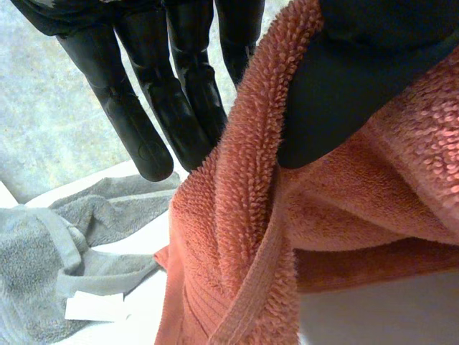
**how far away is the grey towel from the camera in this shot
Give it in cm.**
Approximately 30.9 cm

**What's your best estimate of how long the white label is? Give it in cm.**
Approximately 4.8 cm

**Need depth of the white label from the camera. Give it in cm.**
Approximately 23.2 cm

